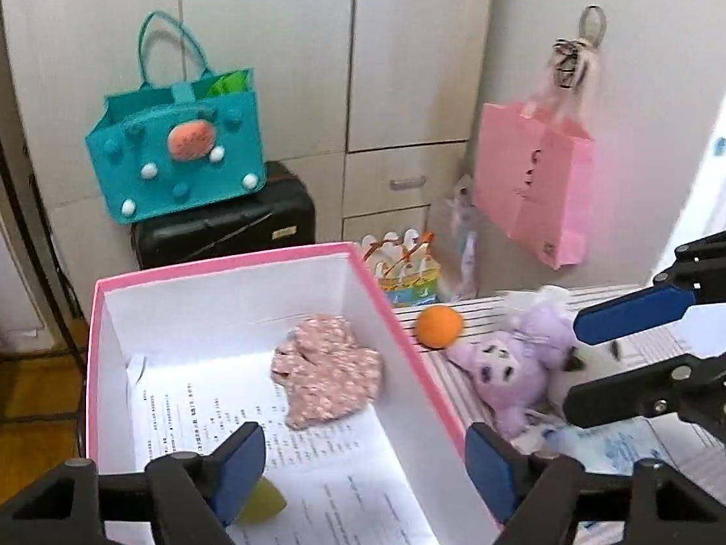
[request] Scanning sideways across the image, starting from which edge, left or right, would the black suitcase at (231, 224) turn up sooner?
[reply] left
[request] The teal felt bag at (180, 153) is bigger than the pink floral cloth at (325, 373) in real life: false or true?
[reply] true
[request] Would swinging the camera left bring the teal felt bag at (180, 153) closer to the middle of the image?
[reply] yes
[request] Is the statement that the orange sponge outsizes the pink floral cloth at (325, 373) in real life untrue?
[reply] yes
